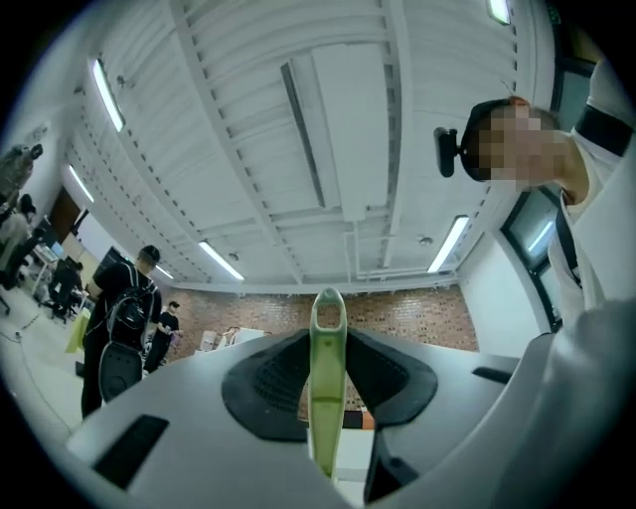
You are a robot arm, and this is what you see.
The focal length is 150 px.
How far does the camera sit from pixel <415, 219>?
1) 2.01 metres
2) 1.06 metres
1

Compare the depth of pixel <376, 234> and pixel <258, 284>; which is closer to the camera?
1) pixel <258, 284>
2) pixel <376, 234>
2

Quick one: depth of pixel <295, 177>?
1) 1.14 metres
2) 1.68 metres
2

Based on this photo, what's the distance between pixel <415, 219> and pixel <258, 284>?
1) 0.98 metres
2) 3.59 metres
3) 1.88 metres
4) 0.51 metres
2

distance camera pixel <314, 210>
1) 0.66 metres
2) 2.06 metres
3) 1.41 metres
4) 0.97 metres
2

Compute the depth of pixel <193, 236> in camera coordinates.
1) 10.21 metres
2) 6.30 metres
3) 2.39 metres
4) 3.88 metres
3

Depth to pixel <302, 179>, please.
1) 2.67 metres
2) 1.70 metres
2

